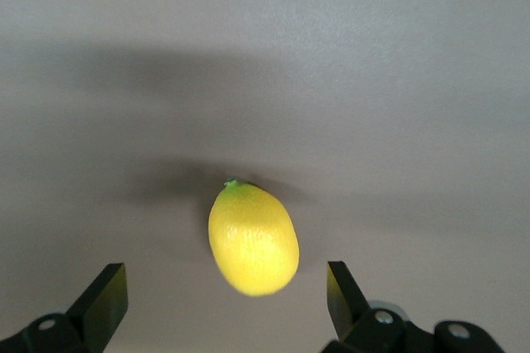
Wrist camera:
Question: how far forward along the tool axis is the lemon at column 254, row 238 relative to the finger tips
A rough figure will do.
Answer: 7 cm in the pointing direction.

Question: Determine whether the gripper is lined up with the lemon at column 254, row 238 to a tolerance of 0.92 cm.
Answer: No

